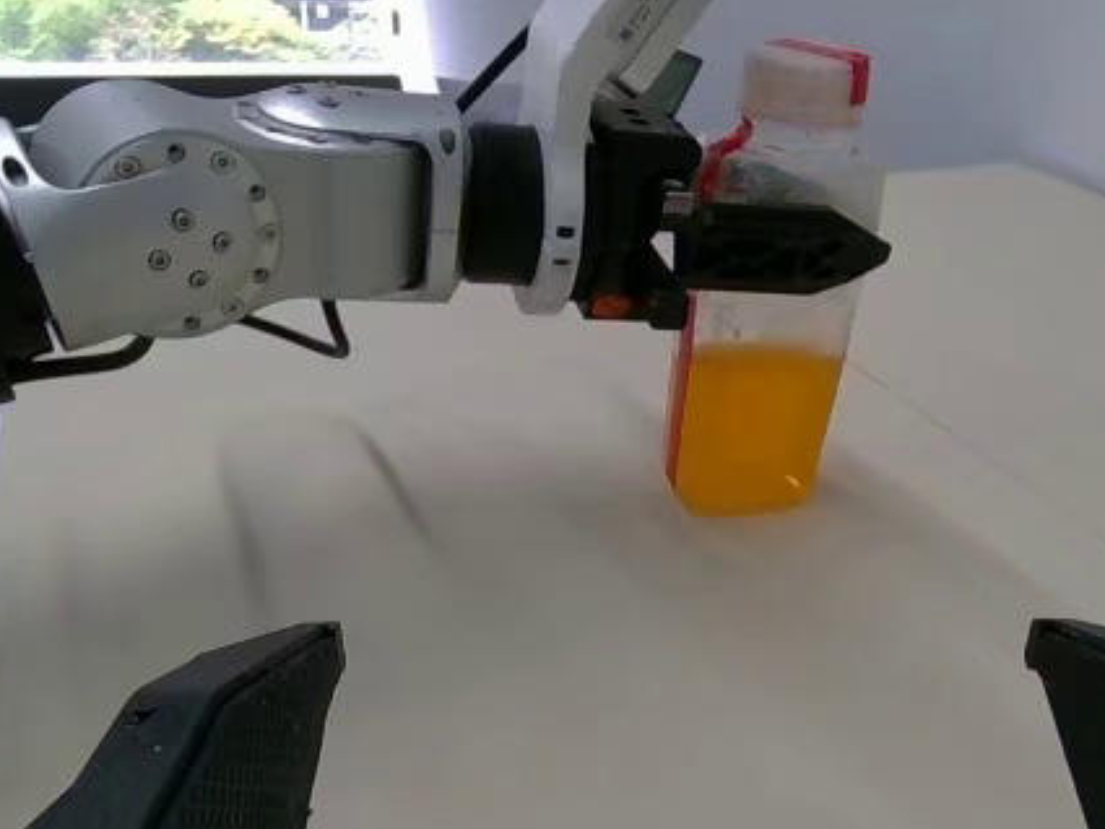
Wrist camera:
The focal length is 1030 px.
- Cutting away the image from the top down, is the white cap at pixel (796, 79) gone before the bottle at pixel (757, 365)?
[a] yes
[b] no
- a
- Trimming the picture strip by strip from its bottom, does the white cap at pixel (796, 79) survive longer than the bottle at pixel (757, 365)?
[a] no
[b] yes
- b
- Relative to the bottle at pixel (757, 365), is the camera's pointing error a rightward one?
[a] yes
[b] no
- b
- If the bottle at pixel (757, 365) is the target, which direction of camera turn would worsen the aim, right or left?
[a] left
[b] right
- a
